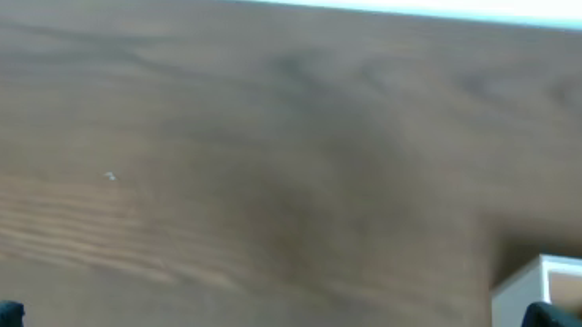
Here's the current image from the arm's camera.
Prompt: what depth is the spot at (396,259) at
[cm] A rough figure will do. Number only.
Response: 46

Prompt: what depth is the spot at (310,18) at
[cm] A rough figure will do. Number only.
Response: 60

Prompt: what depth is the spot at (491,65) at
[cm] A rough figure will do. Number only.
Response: 57

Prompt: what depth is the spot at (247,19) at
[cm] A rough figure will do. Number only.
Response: 59

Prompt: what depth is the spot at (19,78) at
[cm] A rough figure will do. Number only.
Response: 55

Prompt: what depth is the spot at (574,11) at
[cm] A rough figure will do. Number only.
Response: 59

